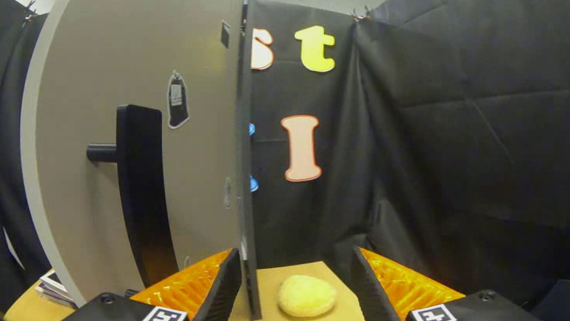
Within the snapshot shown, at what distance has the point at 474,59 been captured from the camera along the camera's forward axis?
0.509 m

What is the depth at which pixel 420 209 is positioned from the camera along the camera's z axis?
0.808 meters

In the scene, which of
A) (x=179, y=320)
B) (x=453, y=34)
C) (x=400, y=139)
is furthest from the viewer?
(x=400, y=139)

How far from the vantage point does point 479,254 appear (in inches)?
21.08

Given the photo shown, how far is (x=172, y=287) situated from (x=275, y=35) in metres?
1.147

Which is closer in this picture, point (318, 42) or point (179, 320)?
point (179, 320)

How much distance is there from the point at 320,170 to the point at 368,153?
0.800ft

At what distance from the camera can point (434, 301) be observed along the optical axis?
0.250 ft

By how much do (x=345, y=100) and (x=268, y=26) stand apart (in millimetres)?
529

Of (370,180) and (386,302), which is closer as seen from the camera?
(386,302)

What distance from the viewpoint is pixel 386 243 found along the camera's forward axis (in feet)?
3.116

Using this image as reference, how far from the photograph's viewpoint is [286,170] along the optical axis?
3.211 feet

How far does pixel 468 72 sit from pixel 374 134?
56.6 centimetres

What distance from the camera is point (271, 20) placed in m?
1.003

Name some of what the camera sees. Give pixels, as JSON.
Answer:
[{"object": "black vertical bar handle", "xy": [142, 191]}]

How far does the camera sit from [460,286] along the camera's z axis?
58.5cm

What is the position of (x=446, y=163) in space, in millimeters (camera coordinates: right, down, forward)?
(512, 20, 677)

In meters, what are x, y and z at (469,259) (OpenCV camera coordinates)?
(0.577, 0.367, 0.569)
